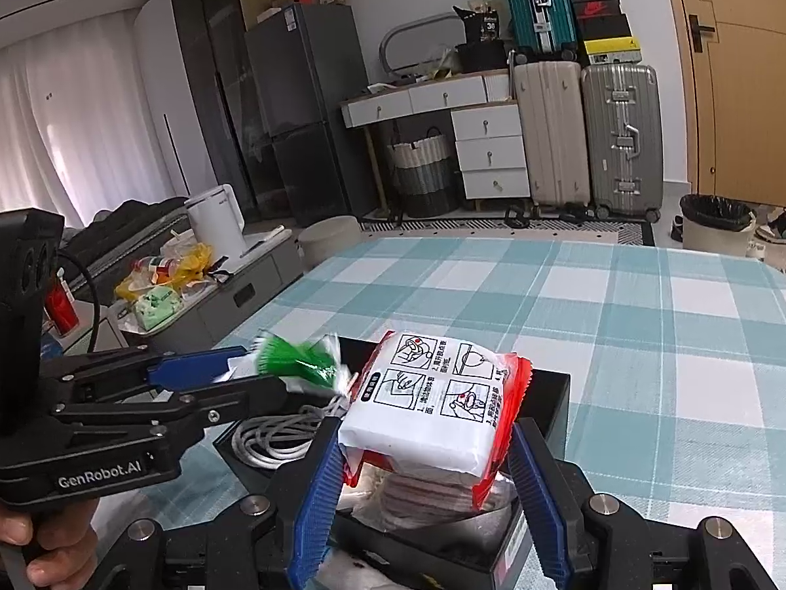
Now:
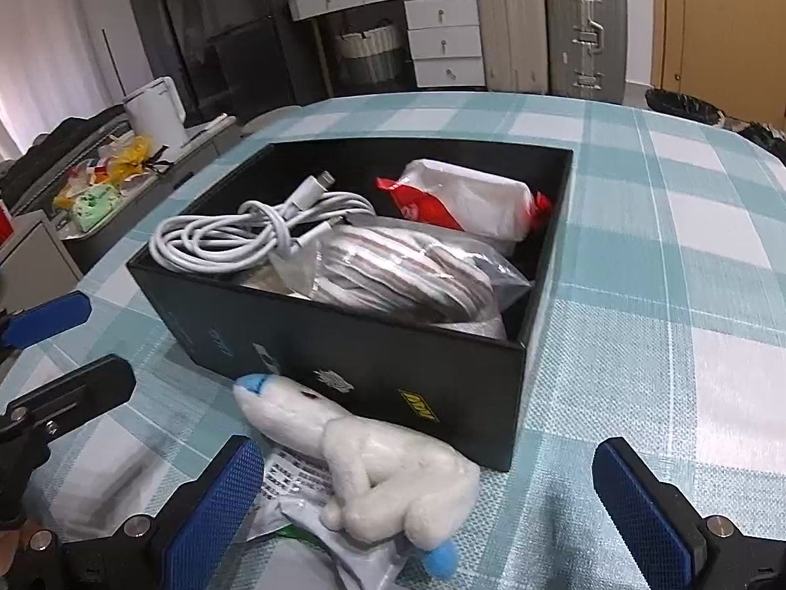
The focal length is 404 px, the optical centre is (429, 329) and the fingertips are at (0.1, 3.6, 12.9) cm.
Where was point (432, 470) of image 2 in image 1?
out of view
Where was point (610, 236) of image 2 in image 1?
[614, 414]
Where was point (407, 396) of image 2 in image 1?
[425, 576]
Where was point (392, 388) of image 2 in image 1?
[415, 570]
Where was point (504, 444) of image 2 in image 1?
out of view
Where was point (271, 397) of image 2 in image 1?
[332, 566]
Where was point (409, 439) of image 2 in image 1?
out of view
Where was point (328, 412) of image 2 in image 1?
[371, 578]
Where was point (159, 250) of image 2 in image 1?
[239, 446]
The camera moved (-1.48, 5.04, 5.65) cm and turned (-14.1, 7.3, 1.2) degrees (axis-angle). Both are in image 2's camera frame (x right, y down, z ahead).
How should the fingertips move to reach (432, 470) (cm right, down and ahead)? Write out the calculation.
Match in image 1: out of view, so can't triangulate
Depth by eye ≈ 10.8 cm
Right of the camera = (x - centre x) × depth / focal length = (432 - 429) × 10.8 / 404 = 0.1 cm
Down from the camera = (y - centre y) × depth / focal length = (470 - 329) × 10.8 / 404 = 3.8 cm
From the fingertips = (right, down, depth) - fingertips = (0.1, 3.8, 10.8) - (0.1, 3.6, 12.9) = (0.0, 0.2, -2.1) cm
If I closed now, would that point be between the fingertips? yes
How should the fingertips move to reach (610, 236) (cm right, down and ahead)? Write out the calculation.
Match in image 1: (614, 414)
Lens distortion: too large to triangulate
Depth by eye ≈ 23.3 cm
Right of the camera ≈ 11.5 cm
Down from the camera ≈ -5.9 cm
From the fingertips = (right, down, depth) - fingertips = (11.5, -5.9, 23.3) - (0.1, 3.6, 12.9) = (11.4, -9.5, 10.4) cm
If I closed now, would that point be between the fingertips? no
